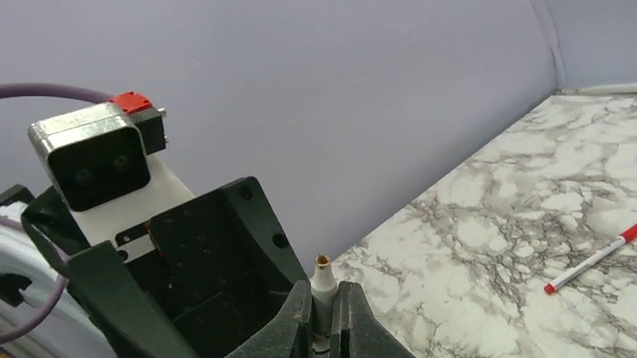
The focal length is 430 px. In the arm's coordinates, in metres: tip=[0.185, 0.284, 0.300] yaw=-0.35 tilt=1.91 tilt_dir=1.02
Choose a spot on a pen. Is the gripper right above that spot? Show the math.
Pen: pixel (636, 229)
Spot straight below the gripper: below the picture
Error right in the picture ≈ 0.222 m
Error up in the picture ≈ 0.276 m
Picture right, in the arm's axes = (cos(yaw), sin(yaw)) = (cos(-0.35), sin(-0.35)) = (0.939, -0.343)
Picture up, in the arm's axes = (-sin(yaw), cos(yaw)) = (0.343, 0.939)
Move = error right × picture right + error up × picture up = 0.222 × (0.939, -0.343) + 0.276 × (0.343, 0.939) = (0.303, 0.183) m
New position = tip + move = (0.185, 0.284) + (0.303, 0.183) = (0.488, 0.467) m
Distance to move = √(0.303² + 0.183²) = 0.354 m
Lined up (within 0.02 m)? 0.354 ≥ 0.02, so no
